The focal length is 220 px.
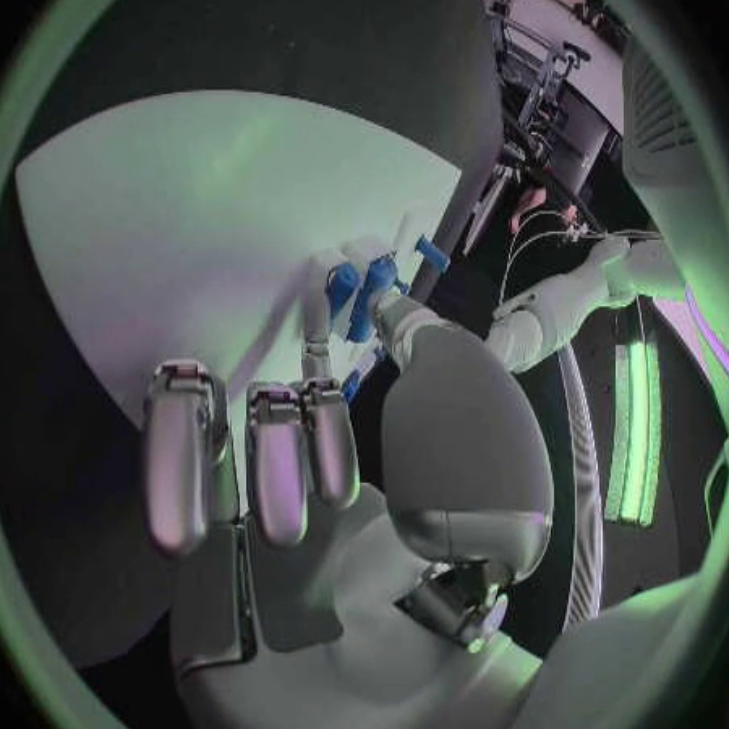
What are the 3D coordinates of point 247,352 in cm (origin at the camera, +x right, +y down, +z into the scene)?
(-6.7, -0.5, 11.3)

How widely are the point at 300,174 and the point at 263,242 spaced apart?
0.03 meters

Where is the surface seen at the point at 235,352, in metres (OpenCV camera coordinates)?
(-0.069, -0.005, 0.105)

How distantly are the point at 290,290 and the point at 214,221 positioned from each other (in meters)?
0.06

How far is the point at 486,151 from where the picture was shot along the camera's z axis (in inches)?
12.34

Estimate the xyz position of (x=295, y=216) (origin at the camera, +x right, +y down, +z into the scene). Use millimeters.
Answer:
(-32, -55, 89)

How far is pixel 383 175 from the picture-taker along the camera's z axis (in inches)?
4.81

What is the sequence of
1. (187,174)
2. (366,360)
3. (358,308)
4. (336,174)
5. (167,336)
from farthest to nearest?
(366,360) > (358,308) > (336,174) > (167,336) > (187,174)

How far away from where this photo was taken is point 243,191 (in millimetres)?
62

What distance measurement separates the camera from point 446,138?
158mm

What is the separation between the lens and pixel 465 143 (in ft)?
0.68

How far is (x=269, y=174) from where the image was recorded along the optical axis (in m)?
0.07

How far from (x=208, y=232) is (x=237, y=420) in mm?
110

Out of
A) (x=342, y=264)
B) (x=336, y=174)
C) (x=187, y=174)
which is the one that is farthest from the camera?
(x=342, y=264)

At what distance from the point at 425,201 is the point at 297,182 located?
172 millimetres

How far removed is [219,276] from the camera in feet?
0.24

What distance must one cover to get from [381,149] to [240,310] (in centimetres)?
10.8

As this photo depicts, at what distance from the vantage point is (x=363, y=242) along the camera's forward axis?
144 millimetres

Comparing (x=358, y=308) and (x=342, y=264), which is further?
(x=358, y=308)

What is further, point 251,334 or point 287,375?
point 287,375

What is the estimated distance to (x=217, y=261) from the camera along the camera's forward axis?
0.07 metres

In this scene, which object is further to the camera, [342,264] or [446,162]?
[446,162]

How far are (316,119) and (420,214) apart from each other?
0.564 ft
